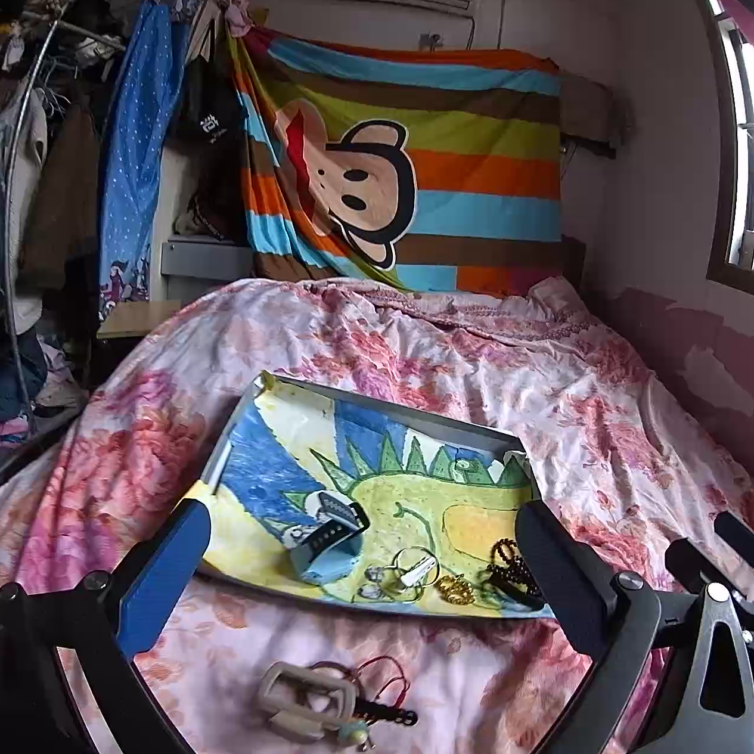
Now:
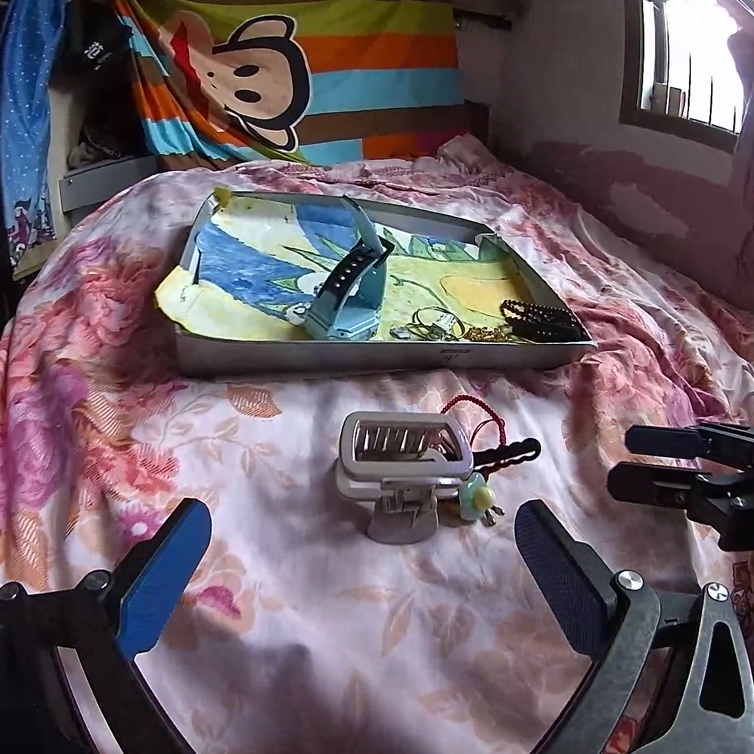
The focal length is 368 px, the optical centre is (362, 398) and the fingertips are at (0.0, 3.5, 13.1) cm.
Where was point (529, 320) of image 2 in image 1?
[509, 573]
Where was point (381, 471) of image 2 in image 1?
[281, 705]
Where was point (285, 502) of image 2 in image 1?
[227, 691]
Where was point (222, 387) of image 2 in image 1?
[212, 593]
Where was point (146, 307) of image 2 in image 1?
[178, 483]
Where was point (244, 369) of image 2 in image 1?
[231, 584]
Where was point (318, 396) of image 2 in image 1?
[280, 620]
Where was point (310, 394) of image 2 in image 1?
[275, 617]
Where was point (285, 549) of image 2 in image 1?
[215, 719]
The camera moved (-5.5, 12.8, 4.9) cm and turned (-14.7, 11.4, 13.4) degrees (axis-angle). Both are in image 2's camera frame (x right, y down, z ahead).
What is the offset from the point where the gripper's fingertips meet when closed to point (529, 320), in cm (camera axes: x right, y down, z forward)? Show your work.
In image 1: (509, 573)
Lens distortion: too large to triangulate
Depth by eye ≈ 31.7 cm
Right of the camera ≈ 15.8 cm
Down from the camera ≈ -7.4 cm
From the fingertips = (right, down, depth) − fingertips = (15.8, -7.4, 31.7) − (0.0, 3.5, 13.1) = (15.8, -10.9, 18.6) cm
If I closed now, would that point be between the fingertips? no
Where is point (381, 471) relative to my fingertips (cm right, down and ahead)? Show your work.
In image 1: (281, 705)
Lens distortion: too large to triangulate
Depth by eye ≈ 15.7 cm
Right of the camera = (x − centre x) × depth / focal length = (381 − 362) × 15.7 / 368 = 0.8 cm
Down from the camera = (y − centre y) × depth / focal length = (471 − 398) × 15.7 / 368 = 3.1 cm
From the fingertips = (right, down, depth) − fingertips = (0.8, 3.1, 15.7) − (0.0, 3.5, 13.1) = (0.8, -0.4, 2.6) cm
If I closed now, would that point be between the fingertips? no
